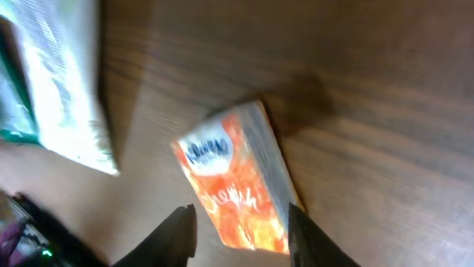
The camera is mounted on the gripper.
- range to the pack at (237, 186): 12.5 cm.
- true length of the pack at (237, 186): 8.0 cm.
